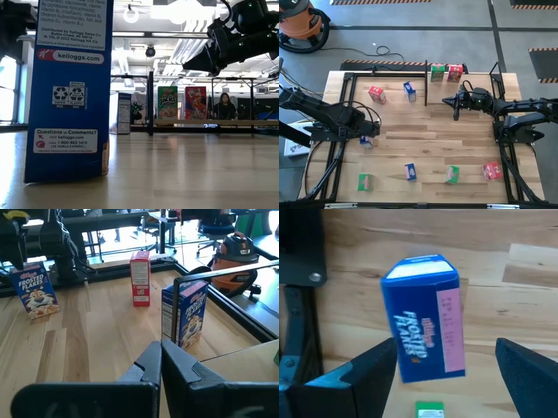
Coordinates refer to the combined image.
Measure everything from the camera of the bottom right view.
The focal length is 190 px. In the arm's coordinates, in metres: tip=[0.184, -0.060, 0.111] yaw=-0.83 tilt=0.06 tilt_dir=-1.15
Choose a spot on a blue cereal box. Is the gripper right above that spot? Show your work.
Blue cereal box: at (422, 318)
Going straight down, the gripper lands at: (449, 346)
Error right in the image ~ -0.015 m
Error up in the image ~ 0.019 m
Image right, in the arm's axes = (cos(yaw), sin(yaw)) = (cos(-0.83), sin(-0.83)) = (0.675, -0.738)
Image up, in the arm's axes = (-sin(yaw), cos(yaw)) = (0.738, 0.675)
Move = error right * image right + error up * image up = -0.015 * (0.675, -0.738) + 0.019 * (0.738, 0.675) = (0.004, 0.024) m
Target = tip + move = (0.184, -0.060) + (0.004, 0.024) = (0.188, -0.036) m
Length of the move = sqrt(0.004**2 + 0.024**2) = 0.024 m
Lined up (within 0.02 m)? 0.024 >= 0.02, so no
